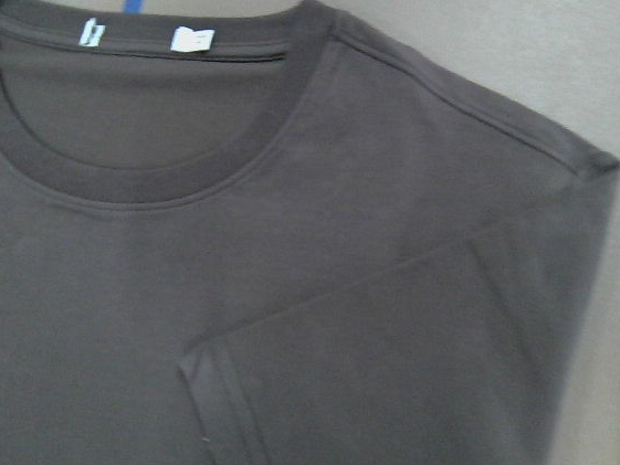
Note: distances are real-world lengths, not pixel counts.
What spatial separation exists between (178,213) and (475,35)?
16.3cm

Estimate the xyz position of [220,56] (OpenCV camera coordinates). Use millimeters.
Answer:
(-44, -87, 251)

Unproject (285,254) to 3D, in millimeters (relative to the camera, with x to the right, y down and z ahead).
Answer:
(-11, 10, 233)

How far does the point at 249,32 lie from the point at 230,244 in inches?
4.16

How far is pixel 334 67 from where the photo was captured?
0.24 meters

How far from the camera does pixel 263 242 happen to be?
0.23 metres

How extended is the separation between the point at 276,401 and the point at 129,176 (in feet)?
0.42

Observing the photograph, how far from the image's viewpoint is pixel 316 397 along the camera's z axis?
0.716 ft

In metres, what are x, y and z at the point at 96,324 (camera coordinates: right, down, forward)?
(-0.099, 0.043, 0.237)

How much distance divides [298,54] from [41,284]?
0.543 ft

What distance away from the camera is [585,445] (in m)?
0.21

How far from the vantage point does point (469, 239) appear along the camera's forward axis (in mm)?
222

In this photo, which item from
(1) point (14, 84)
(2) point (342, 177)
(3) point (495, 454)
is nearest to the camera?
(3) point (495, 454)

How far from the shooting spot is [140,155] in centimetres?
24.9

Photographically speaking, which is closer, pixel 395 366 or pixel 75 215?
pixel 395 366

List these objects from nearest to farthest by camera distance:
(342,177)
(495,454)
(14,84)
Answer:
1. (495,454)
2. (342,177)
3. (14,84)

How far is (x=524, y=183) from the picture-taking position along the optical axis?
22.3 centimetres

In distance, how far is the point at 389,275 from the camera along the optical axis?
0.737ft

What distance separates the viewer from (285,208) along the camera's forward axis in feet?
0.78

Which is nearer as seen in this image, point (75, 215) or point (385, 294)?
point (385, 294)

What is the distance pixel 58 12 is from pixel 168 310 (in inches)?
6.65

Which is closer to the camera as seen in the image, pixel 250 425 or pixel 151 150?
pixel 250 425

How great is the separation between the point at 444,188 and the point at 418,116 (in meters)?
0.04
